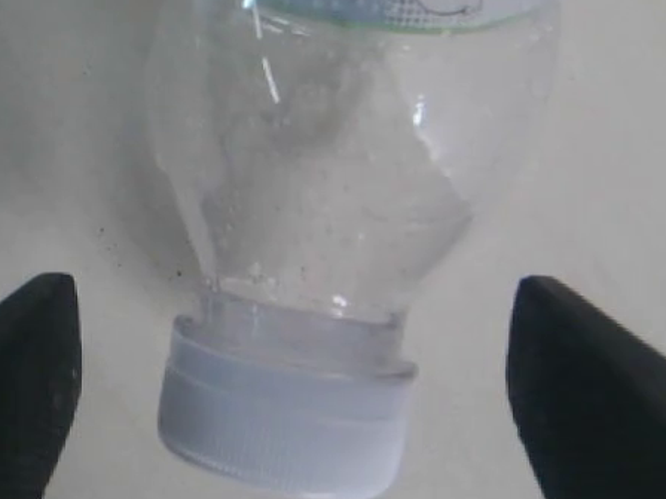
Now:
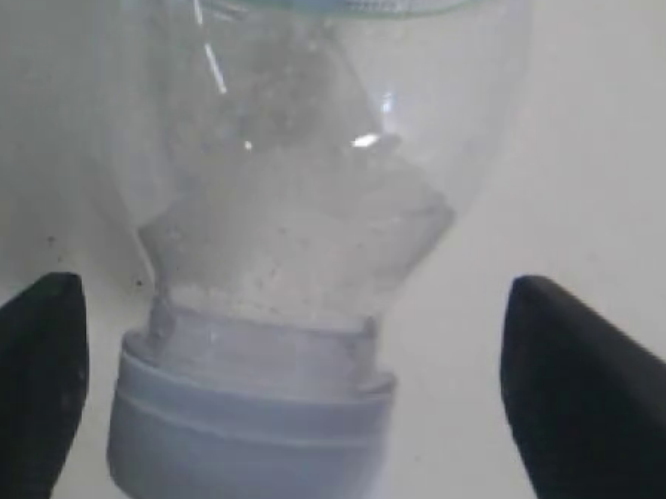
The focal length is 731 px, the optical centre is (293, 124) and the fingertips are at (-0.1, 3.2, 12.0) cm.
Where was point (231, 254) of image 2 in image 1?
[274, 248]
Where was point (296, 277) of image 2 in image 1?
[332, 271]
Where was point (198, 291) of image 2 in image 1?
[244, 280]
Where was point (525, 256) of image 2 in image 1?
[538, 260]
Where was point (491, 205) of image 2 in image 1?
[510, 213]
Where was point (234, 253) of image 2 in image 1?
[276, 247]
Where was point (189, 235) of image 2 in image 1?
[238, 228]
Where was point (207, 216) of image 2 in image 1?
[254, 213]
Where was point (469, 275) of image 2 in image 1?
[486, 277]
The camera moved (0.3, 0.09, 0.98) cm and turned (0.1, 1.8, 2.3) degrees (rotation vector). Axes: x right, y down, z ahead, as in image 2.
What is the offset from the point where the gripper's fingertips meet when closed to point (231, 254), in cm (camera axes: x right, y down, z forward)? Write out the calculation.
In image 1: (274, 248)
Lens distortion: small
Without the rotation = (274, 248) rotated by (-0.1, -1.8, -2.3) degrees = (256, 251)
Parallax in x = 256 - 231 = 25 px
Pixels from centre = 256 - 293 = -37 px
Depth = (focal length * move right - pixels from centre * move ahead) / parallax = (731 * 0.3 - (-37) * 0.98) / 25 = (219.3 - (-36.26)) / 25 = 255.56 / 25 = 10.2 cm
Right of the camera = (x - centre x) * depth / focal length = (231 - 293) * 10.2 / 731 = -0.9 cm
Down from the camera = (y - centre y) * depth / focal length = (254 - 124) * 10.2 / 731 = 1.8 cm
Offset = (right, down, depth) - fingertips = (-0.9, 1.8, 10.2) - (-0.1, 3.2, 12.0) = (-0.8, -1.4, -1.8) cm
Would closing now pinch that exact spot? no
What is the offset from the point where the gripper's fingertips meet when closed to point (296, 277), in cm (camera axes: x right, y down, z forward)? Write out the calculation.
In image 1: (332, 271)
Lens distortion: small
Without the rotation = (332, 271) rotated by (-0.1, -1.8, -2.3) degrees = (315, 271)
Parallax in x = 315 - 296 = 19 px
Pixels from centre = 315 - 293 = 22 px
Depth = (focal length * move right - pixels from centre * move ahead) / parallax = (731 * 0.3 - 22 * 0.98) / 19 = (219.3 - 21.56) / 19 = 197.74 / 19 = 10.4 cm
Right of the camera = (x - centre x) * depth / focal length = (296 - 293) * 10.4 / 731 = 0.0 cm
Down from the camera = (y - centre y) * depth / focal length = (277 - 124) * 10.4 / 731 = 2.2 cm
Offset = (right, down, depth) - fingertips = (0.0, 2.2, 10.4) - (-0.1, 3.2, 12.0) = (0.1, -1.0, -1.6) cm
Would closing now pinch that exact spot? maybe
